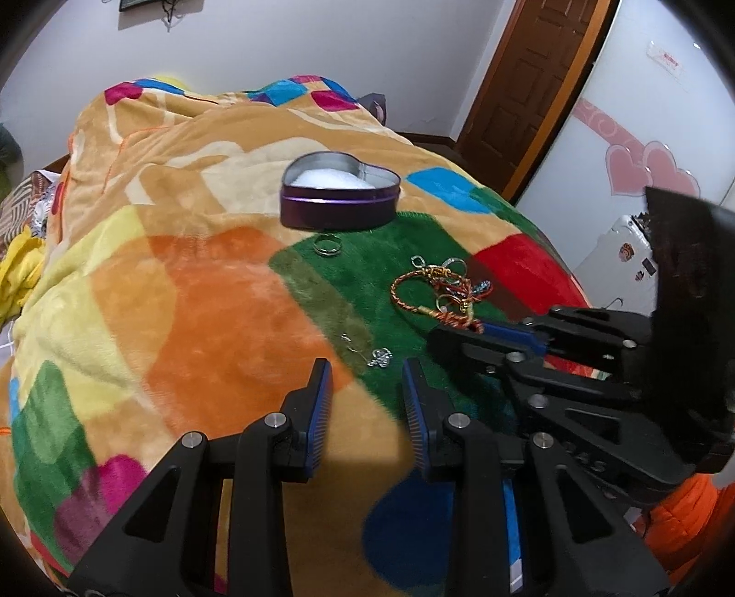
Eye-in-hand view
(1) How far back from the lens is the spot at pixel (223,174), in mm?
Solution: 238
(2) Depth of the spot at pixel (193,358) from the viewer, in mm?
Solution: 102
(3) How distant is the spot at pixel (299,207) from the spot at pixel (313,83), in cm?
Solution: 68
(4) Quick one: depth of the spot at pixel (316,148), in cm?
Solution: 31
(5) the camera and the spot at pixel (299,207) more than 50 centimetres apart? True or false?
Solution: false
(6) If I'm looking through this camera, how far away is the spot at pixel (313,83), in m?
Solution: 0.62
